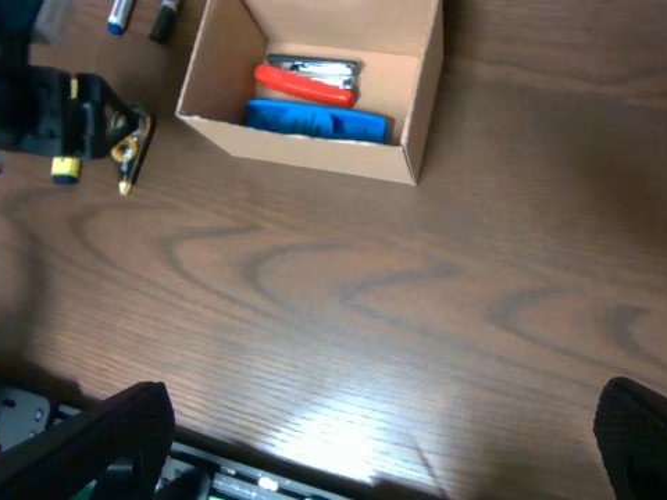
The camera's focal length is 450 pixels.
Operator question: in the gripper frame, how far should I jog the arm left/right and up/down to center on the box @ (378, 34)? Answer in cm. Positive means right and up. [-0.4, 7.9]
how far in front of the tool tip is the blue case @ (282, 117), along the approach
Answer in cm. 36.5
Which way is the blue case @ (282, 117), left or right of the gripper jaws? left
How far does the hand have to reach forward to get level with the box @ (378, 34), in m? 0.394
